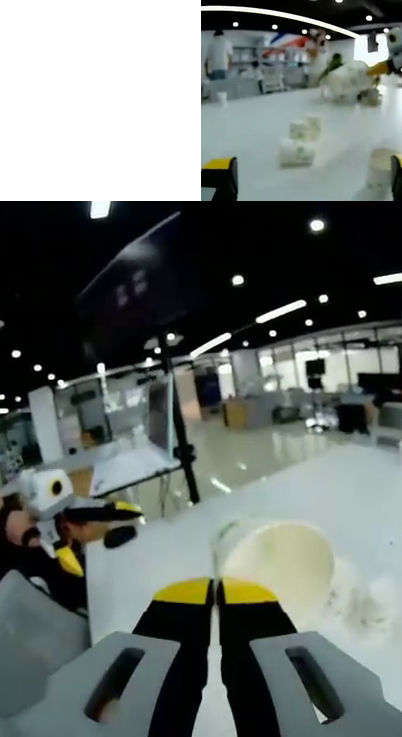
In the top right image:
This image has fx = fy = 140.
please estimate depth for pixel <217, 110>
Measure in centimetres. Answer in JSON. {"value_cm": 77.8}
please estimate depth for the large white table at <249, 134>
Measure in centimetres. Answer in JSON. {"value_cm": 49.9}
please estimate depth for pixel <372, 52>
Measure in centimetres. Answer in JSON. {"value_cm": 208.8}
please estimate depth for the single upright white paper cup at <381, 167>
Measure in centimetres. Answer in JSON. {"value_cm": 18.0}
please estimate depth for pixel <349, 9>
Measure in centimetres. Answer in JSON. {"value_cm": 356.2}
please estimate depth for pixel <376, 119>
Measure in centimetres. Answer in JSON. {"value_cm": 62.2}
